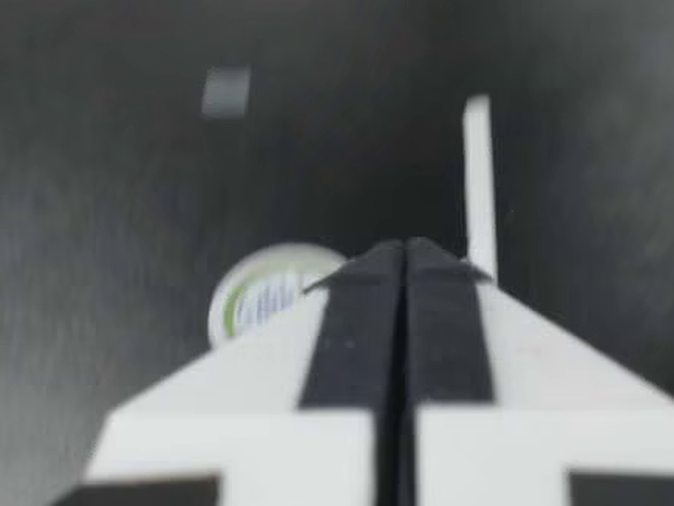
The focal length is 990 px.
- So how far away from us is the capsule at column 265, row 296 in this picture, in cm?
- 32.9 centimeters
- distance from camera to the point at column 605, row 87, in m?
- 0.408 meters
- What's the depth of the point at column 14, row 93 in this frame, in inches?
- 17.2 inches
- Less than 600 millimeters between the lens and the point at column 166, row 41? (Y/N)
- Y
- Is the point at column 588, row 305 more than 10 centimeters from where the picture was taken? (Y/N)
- Y
